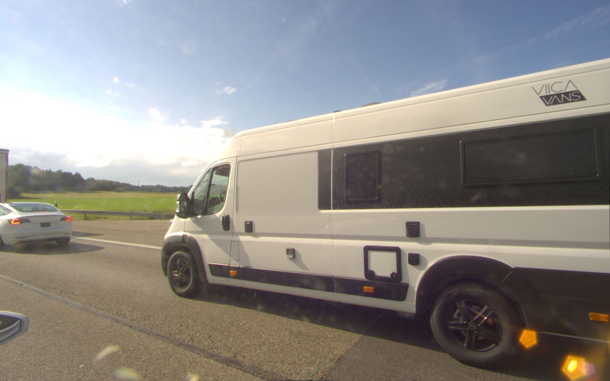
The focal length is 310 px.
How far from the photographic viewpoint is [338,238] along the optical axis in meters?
3.39

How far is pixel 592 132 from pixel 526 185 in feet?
1.85

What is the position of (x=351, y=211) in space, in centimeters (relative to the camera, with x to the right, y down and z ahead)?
(50, 15, 334)

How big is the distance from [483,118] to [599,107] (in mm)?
760

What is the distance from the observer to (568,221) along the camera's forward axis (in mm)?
2401

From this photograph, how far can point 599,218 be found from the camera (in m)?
2.32

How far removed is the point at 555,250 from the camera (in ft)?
7.99

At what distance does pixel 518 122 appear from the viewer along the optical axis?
2.64 m

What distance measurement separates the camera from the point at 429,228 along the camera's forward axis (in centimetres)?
292

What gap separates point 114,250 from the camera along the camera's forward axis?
9.27 m

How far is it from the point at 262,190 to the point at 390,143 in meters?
1.96

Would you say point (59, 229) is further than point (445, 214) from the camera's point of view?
Yes

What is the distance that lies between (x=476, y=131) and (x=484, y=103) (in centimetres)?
25

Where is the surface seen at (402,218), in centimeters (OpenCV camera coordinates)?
(95, 21, 304)

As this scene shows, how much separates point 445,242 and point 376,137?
121cm

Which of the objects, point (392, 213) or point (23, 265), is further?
point (23, 265)

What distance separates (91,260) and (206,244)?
204 inches

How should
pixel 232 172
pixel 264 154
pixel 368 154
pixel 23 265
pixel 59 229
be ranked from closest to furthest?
pixel 368 154 < pixel 264 154 < pixel 232 172 < pixel 23 265 < pixel 59 229

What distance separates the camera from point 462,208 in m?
2.78

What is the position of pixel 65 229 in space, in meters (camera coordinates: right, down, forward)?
(-7.85, 1.04, 10.23)

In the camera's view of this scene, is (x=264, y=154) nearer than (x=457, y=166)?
No

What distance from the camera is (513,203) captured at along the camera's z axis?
101 inches

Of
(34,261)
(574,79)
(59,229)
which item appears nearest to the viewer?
(574,79)
